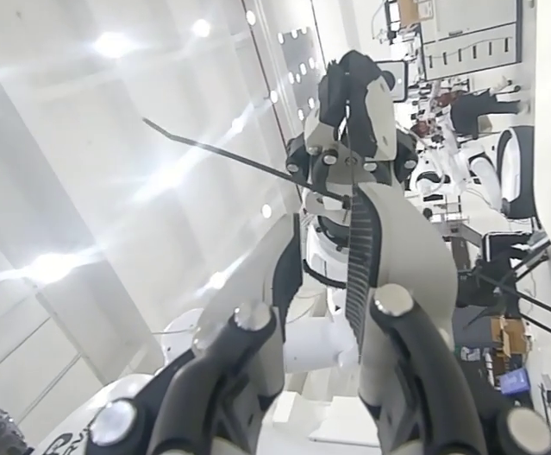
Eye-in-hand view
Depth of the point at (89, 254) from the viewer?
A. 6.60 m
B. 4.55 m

A

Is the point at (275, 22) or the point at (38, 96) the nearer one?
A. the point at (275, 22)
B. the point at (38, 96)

B

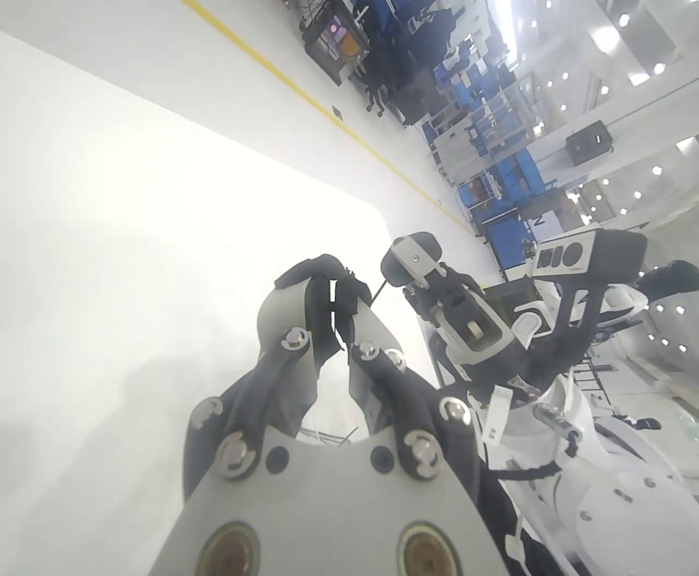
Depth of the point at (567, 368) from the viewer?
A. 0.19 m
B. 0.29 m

A

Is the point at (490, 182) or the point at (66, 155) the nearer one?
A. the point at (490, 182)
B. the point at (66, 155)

B

